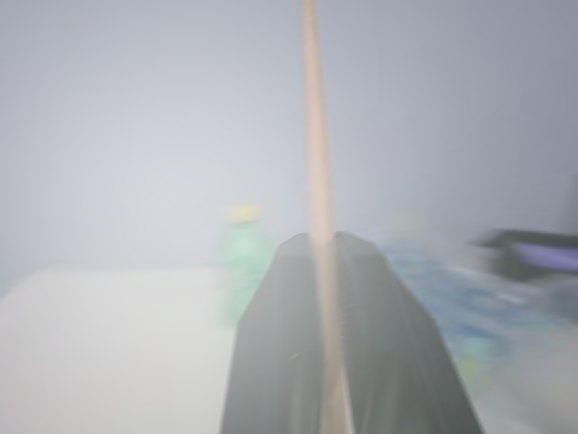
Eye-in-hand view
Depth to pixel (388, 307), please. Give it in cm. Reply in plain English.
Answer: Pixel (388, 307) sits about 6.5cm away.
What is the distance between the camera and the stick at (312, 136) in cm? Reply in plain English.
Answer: Around 10.7cm.
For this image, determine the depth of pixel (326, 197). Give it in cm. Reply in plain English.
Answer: Around 9.9cm.
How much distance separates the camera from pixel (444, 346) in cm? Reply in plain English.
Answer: Roughly 6.3cm.
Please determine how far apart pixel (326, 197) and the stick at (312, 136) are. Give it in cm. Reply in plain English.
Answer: They're about 2.1cm apart.
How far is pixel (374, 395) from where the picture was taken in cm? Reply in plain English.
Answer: Somewhere near 6.3cm.
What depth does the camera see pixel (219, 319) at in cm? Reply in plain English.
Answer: It's 44.2cm away.
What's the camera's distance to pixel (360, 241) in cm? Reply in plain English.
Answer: 8.6cm or so.
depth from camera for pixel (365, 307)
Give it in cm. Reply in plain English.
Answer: About 6.5cm from the camera.
